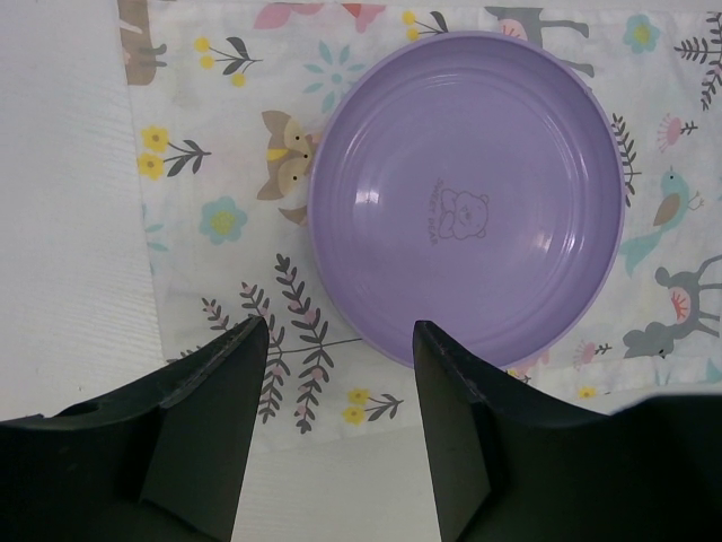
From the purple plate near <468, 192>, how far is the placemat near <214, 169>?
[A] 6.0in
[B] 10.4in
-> [A]
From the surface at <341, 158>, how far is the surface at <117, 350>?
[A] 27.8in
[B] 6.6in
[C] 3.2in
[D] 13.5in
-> [B]
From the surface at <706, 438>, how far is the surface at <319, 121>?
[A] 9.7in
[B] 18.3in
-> [A]
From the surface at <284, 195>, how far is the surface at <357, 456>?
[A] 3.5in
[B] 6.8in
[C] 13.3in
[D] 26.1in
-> [B]
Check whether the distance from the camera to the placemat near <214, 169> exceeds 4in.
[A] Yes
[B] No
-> [A]
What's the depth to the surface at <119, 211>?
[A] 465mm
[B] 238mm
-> [B]
